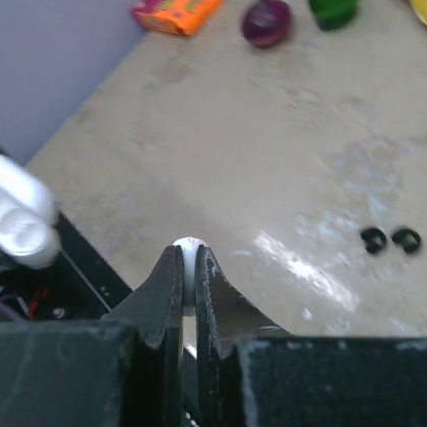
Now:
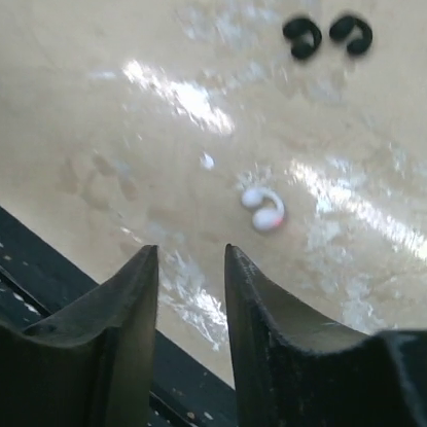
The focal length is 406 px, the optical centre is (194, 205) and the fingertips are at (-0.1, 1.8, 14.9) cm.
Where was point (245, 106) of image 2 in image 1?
[334, 280]
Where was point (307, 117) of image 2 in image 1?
[377, 291]
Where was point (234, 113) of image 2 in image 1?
[326, 284]
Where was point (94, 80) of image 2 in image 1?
[236, 255]
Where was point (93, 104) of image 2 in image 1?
[234, 270]
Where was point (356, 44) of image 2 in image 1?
[410, 246]
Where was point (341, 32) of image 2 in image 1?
[398, 237]
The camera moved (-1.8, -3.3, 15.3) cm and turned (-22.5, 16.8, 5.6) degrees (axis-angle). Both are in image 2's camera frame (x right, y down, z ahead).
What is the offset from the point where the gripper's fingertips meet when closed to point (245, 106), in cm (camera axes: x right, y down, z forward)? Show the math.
Match in image 1: (334, 280)
Lens distortion: small
Without the rotation = (334, 280) rotated by (22.5, -16.8, -5.6) degrees = (208, 110)
Disparity in x = 208 - 245 = -37 px
Pixels from centre = 208 - 194 = 14 px
Depth = (focal length * move right - pixels from centre * move ahead) / disparity = (406 * (-1.8) - 14 * 15.3) / (-37) = (-730.8 - 214.2) / (-37) = -945 / (-37) = 25.5 cm
Right of the camera = (x - centre x) * depth / focal length = (245 - 194) * 25.5 / 406 = 3.2 cm
Down from the camera = (y - centre y) * depth / focal length = (106 - 205) * 25.5 / 406 = -6.2 cm
Offset = (right, down, depth) - fingertips = (3.2, -6.2, 25.5) - (-0.1, 1.8, 14.9) = (3.3, -8.0, 10.6) cm
Between the fingers? no
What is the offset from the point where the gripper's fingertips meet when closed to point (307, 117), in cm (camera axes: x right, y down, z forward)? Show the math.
Match in image 1: (377, 291)
Lens distortion: small
Without the rotation = (377, 291) rotated by (22.5, -16.8, -5.6) degrees = (246, 117)
Disparity in x = 246 - 307 = -61 px
Pixels from centre = 246 - 194 = 52 px
Depth = (focal length * move right - pixels from centre * move ahead) / disparity = (406 * (-1.8) - 52 * 15.3) / (-61) = (-730.8 - 795.6) / (-61) = -1526.4 / (-61) = 25.0 cm
Right of the camera = (x - centre x) * depth / focal length = (307 - 194) * 25.0 / 406 = 7.0 cm
Down from the camera = (y - centre y) * depth / focal length = (117 - 205) * 25.0 / 406 = -5.4 cm
Offset = (right, down, depth) - fingertips = (7.0, -5.4, 25.0) - (-0.1, 1.8, 14.9) = (7.1, -7.2, 10.1) cm
Between the fingers? no
